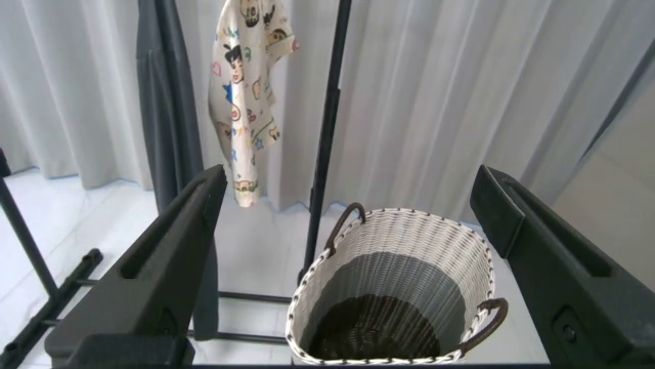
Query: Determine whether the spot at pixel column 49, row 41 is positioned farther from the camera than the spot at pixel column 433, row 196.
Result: nope
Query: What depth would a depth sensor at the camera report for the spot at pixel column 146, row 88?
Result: Measured from the camera, the spot at pixel column 146, row 88 is 18.2 inches away.
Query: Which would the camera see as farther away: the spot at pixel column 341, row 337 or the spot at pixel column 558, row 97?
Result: Of the pair the spot at pixel column 341, row 337 and the spot at pixel column 558, row 97, the one farther out is the spot at pixel column 558, row 97.
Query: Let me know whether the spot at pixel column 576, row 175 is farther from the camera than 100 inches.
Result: nope
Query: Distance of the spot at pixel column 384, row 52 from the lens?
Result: Along the camera's viewing axis, the spot at pixel column 384, row 52 is 47.1 inches out.
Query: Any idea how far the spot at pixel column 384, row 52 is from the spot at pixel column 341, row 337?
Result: The direct distance between the spot at pixel column 384, row 52 and the spot at pixel column 341, row 337 works out to 38.1 inches.
